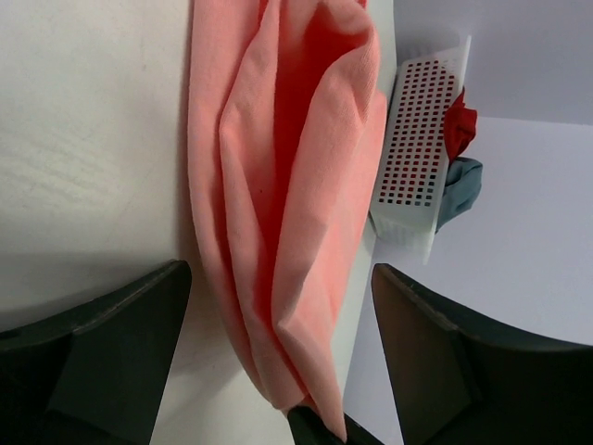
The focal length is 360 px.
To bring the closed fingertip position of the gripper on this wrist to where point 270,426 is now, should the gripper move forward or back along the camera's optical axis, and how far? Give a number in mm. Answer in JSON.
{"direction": "forward", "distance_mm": 160}

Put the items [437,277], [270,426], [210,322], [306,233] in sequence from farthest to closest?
1. [437,277]
2. [270,426]
3. [210,322]
4. [306,233]

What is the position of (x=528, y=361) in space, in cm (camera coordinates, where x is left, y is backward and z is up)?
(-3.6, -5.5, -2.0)

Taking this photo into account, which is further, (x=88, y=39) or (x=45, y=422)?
(x=88, y=39)

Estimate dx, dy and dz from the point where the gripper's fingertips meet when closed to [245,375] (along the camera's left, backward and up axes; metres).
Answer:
(0.026, -0.090, -0.080)

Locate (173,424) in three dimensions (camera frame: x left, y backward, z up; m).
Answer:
(0.056, -0.169, -0.092)

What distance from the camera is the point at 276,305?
13.4 centimetres

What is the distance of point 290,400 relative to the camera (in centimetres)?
14.5

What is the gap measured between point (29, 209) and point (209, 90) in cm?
7.6

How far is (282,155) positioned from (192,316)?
0.085 meters

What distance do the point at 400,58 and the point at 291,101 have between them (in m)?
0.549

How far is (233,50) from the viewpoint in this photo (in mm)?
141

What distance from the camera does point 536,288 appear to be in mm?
702

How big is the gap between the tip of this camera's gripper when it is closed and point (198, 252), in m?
0.040

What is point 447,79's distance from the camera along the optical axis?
547mm

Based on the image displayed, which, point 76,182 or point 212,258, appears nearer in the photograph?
point 76,182

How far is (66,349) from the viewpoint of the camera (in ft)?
0.227

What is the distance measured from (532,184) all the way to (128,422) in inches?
32.97

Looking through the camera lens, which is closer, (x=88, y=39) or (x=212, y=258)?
(x=88, y=39)

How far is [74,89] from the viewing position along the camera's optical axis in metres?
0.095

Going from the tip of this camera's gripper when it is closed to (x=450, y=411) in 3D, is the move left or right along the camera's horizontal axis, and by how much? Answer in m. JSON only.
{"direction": "right", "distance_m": 0.041}

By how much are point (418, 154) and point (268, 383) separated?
0.475 m

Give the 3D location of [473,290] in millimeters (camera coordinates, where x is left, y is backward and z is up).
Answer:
(-368, -735, -127)

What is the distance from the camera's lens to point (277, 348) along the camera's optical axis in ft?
0.464

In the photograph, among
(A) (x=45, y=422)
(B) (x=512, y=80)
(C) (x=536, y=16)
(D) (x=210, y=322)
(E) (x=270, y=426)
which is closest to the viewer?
(A) (x=45, y=422)

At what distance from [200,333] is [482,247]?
2.340 feet

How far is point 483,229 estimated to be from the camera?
2.448 feet
